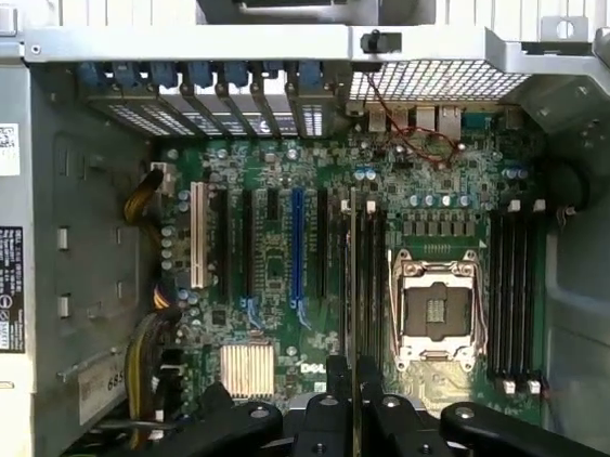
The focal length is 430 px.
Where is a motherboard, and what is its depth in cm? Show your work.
Location: (309, 250)
Opposite edges: (161, 268), (542, 268)
Span in pixels = 542 - 161 = 381 px
True span: about 31.7 cm
Depth = focal length * true span / span in pixels = 430 * 31.7 / 381 = 35.8 cm
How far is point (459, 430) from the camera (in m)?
0.098
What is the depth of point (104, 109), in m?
0.269
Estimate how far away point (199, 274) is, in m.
0.346
